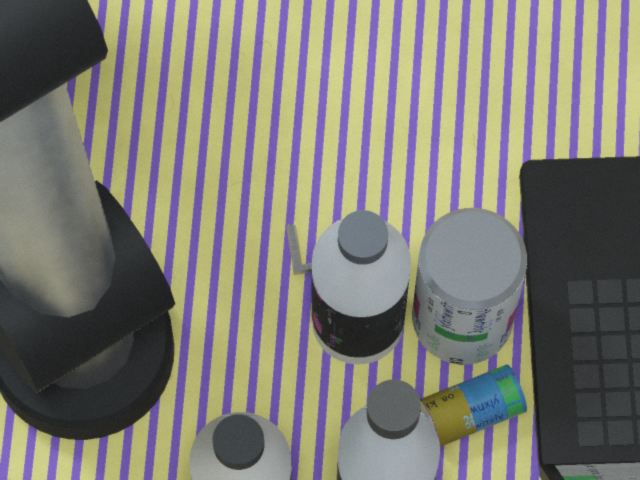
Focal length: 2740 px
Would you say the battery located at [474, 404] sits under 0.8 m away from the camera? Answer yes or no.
No.
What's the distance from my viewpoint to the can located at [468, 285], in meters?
1.66 m.
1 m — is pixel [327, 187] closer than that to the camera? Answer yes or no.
No.
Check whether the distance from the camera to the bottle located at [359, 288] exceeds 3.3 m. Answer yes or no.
No.
